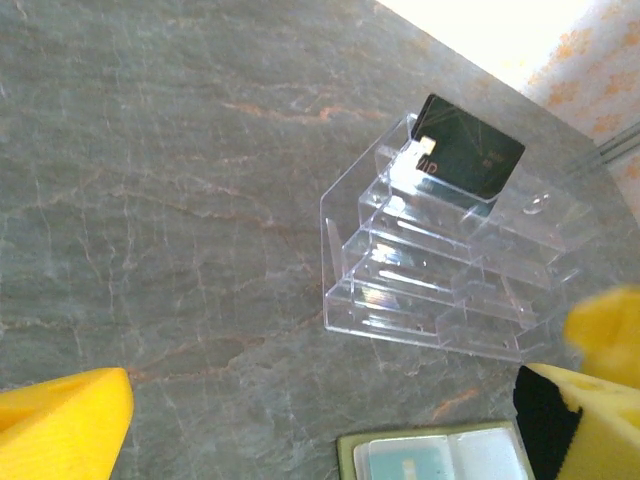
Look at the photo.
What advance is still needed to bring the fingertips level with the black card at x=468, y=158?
About 18.1 centimetres.

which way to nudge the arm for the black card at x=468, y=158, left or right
Right.

